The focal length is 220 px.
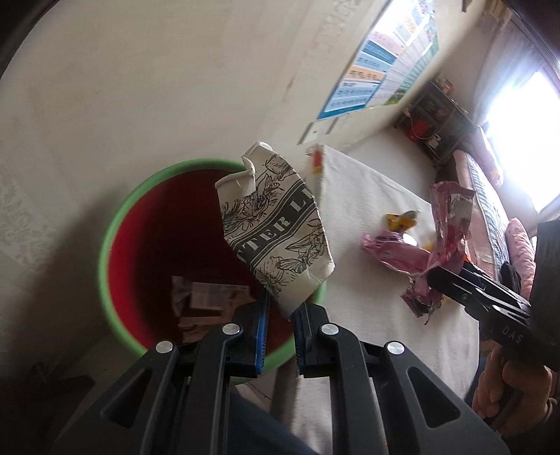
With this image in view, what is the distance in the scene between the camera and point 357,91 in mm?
555

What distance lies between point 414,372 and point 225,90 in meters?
0.332

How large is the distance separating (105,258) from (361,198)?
14.86 inches

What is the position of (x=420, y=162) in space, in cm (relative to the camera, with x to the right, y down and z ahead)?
(138.1, -72.8, 170.5)

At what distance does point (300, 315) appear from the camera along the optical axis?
0.089 metres

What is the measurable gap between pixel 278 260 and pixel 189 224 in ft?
0.836

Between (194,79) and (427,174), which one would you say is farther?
(427,174)

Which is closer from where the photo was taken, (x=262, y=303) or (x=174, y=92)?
(x=262, y=303)

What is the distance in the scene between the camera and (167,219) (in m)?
0.273

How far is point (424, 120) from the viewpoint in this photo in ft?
5.512

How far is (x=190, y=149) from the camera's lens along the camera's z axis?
290mm

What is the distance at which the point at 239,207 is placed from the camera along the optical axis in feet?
0.343

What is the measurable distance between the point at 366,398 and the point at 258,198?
3.78 inches

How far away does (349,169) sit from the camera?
0.380 metres

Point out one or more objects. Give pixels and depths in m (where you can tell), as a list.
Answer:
- bright window [525, 133]
- table [378, 210]: 0.358 m
- bin [116, 245]: 0.183 m
- crushed paper cup [277, 224]: 0.104 m
- blue-and-white poster [382, 67]: 0.497 m

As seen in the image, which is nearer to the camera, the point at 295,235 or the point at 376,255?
the point at 295,235

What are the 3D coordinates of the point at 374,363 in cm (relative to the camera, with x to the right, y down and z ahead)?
(3.5, 4.7, 6.5)

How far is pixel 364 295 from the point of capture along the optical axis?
267mm
